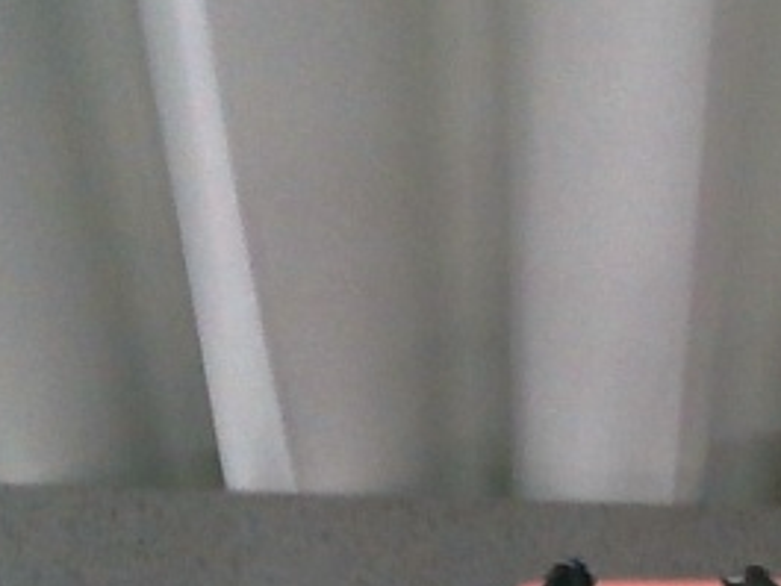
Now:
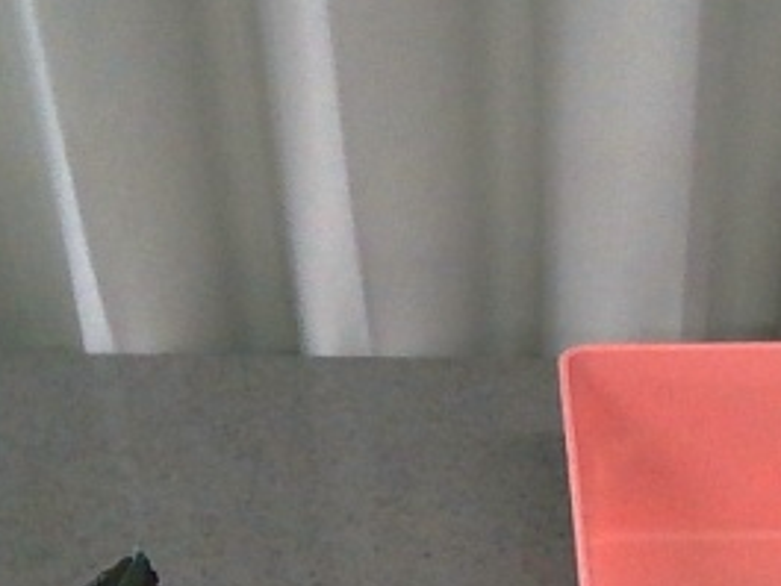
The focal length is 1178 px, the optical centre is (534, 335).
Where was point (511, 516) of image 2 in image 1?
out of view
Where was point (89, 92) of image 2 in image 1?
out of view
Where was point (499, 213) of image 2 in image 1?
[453, 324]
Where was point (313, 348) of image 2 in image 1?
[228, 479]
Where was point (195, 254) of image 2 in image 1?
[82, 366]
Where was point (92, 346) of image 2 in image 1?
out of view
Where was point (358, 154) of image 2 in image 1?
[270, 267]
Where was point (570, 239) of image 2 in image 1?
[539, 363]
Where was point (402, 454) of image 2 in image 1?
out of view
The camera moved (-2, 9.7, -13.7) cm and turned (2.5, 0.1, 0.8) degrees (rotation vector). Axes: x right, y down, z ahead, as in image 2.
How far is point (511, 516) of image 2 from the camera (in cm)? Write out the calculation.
Same point in image 1: out of view, so can't triangulate
Depth by eye ≈ 59.8 cm
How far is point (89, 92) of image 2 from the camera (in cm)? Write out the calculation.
Same point in image 1: out of view, so can't triangulate
Depth by eye ≈ 65.1 cm
